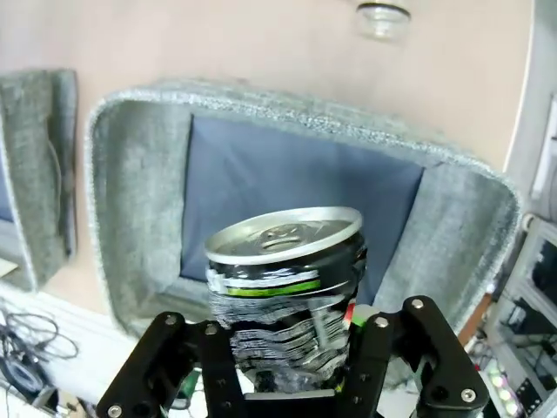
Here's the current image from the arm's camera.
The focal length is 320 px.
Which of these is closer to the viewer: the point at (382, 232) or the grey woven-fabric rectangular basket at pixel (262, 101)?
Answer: grey woven-fabric rectangular basket at pixel (262, 101)
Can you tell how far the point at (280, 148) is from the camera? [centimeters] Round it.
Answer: 26
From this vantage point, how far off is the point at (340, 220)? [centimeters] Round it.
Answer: 11
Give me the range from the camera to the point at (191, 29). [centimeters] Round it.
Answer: 24
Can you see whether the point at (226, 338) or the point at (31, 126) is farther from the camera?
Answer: point at (31, 126)
